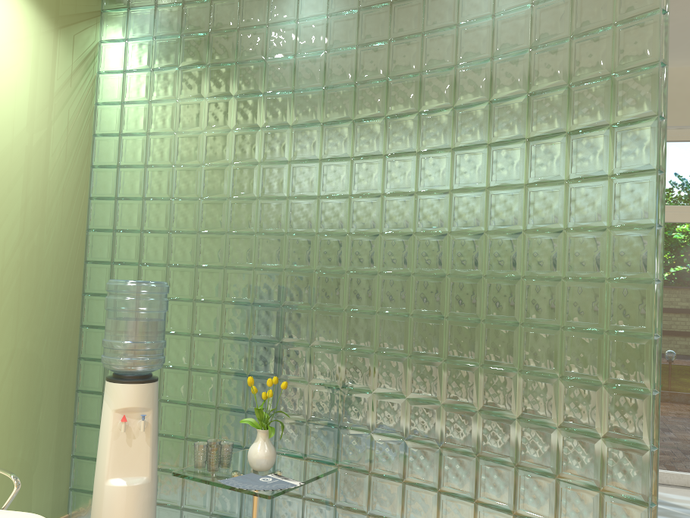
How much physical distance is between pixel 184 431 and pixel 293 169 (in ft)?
5.36

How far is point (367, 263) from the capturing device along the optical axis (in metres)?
3.44

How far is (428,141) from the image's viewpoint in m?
3.27

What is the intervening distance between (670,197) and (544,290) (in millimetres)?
3595

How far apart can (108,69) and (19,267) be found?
138 centimetres

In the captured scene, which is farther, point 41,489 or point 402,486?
point 41,489

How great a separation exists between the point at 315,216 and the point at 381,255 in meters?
0.46

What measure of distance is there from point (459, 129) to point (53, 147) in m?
2.35

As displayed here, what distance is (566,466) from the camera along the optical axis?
2.68 metres

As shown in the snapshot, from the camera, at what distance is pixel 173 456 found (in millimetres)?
3929

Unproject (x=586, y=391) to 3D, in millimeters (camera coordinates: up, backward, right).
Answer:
(-517, -2623, 940)

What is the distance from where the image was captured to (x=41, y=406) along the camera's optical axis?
12.7 feet

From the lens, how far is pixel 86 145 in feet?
13.7

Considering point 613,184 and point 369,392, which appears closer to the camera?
point 613,184

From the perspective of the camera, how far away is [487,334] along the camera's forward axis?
2995mm

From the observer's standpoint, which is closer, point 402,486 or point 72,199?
point 402,486

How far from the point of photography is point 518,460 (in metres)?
2.84

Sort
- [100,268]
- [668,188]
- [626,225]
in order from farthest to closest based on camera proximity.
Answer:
[668,188]
[100,268]
[626,225]

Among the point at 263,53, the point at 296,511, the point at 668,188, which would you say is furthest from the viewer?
the point at 668,188

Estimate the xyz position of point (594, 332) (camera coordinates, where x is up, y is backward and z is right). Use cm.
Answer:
(-28, -261, 97)

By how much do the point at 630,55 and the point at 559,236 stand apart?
0.74m

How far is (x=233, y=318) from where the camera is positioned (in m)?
3.83

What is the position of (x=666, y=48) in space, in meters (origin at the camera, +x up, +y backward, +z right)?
(0.78, -2.48, 1.19)
